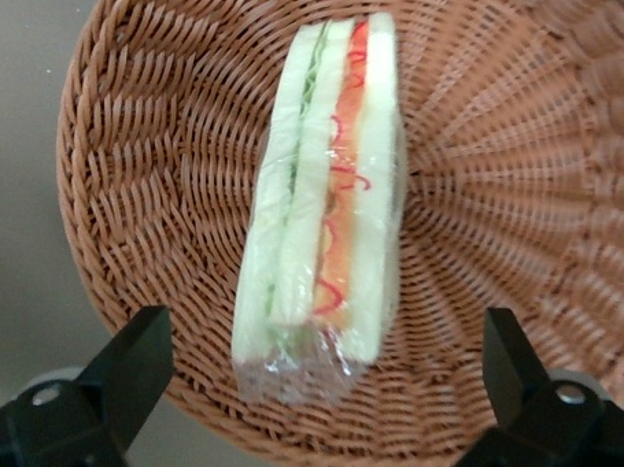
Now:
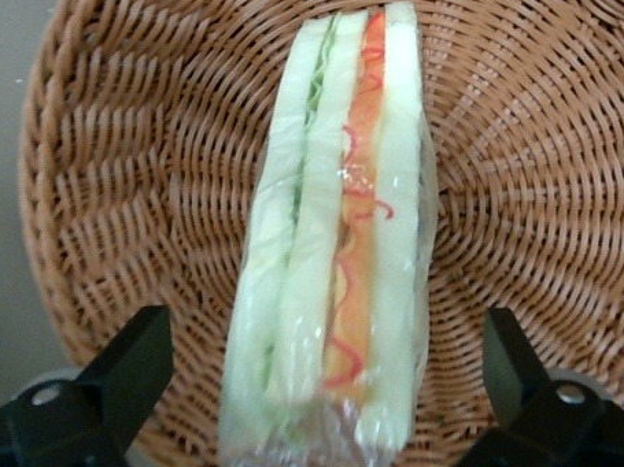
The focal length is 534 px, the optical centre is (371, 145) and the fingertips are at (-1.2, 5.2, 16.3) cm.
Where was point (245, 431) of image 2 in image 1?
[253, 346]
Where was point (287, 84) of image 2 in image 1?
[286, 79]
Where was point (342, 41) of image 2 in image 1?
[332, 45]
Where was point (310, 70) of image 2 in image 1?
[305, 68]
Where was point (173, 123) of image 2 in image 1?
[185, 111]
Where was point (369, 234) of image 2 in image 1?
[351, 201]
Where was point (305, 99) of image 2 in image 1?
[300, 92]
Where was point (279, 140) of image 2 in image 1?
[279, 126]
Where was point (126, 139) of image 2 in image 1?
[146, 123]
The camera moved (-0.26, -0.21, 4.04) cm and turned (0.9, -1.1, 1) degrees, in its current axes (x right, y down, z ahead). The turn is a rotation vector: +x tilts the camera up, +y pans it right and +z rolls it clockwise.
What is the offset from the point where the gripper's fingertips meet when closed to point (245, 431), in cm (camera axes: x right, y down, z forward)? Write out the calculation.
Match in image 1: (253, 346)
Lens distortion: small
Corrected for the turn = (253, 346) rotated by (-0.9, 1.1, -1) degrees = (267, 357)
Shift in y = 357 - 431 = -74 px
Pixels from centre = 357 - 145 = 212 px
Depth = (focal length * move down - pixels from centre * move ahead) / shift = (534 * (-0.21) - 212 * 4.04) / (-74) = (-112.14 - 856.48) / (-74) = -968.62 / (-74) = 13.1 cm
Right of the camera = (x - centre x) * depth / focal length = (245 - 371) * 13.1 / 534 = -3.1 cm
Down from the camera = (y - centre y) * depth / focal length = (431 - 145) * 13.1 / 534 = 7.0 cm
From the fingertips = (right, down, depth) - fingertips = (-3.1, 7.0, 13.1) - (-1.2, 5.2, 16.3) = (-1.9, 1.8, -3.2) cm
Between the fingers? maybe
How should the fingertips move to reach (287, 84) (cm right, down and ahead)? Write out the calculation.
Match in image 1: (286, 79)
Lens distortion: small
Corrected for the turn = (286, 79) rotated by (-0.9, 1.1, -1) degrees = (296, 89)
Shift in x = 296 - 287 = 9 px, too small to triangulate
Estimated depth: about 18.9 cm
Right of the camera = (x - centre x) * depth / focal length = (287 - 371) * 18.9 / 534 = -3.0 cm
Down from the camera = (y - centre y) * depth / focal length = (84 - 145) * 18.9 / 534 = -2.2 cm
From the fingertips = (right, down, depth) - fingertips = (-3.0, -2.2, 18.9) - (-1.2, 5.2, 16.3) = (-1.8, -7.4, 2.6) cm
Between the fingers? no
